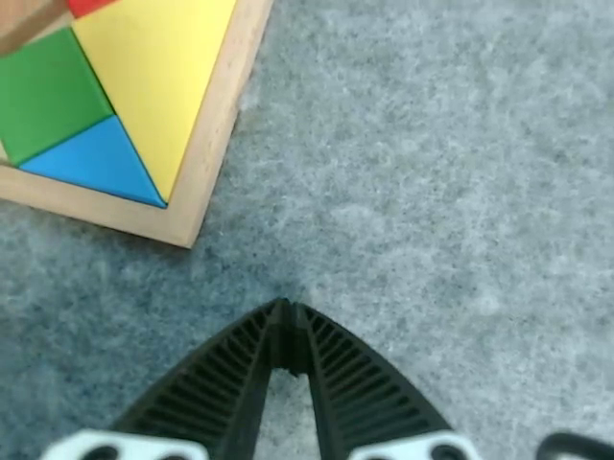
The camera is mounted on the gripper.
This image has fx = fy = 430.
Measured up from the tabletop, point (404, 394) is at 1.6 inches.
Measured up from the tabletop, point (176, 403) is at 1.7 inches.
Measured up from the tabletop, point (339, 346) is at 1.1 inches.
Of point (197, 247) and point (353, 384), point (353, 384) is higher.
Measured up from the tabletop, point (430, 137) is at 0.0 inches.
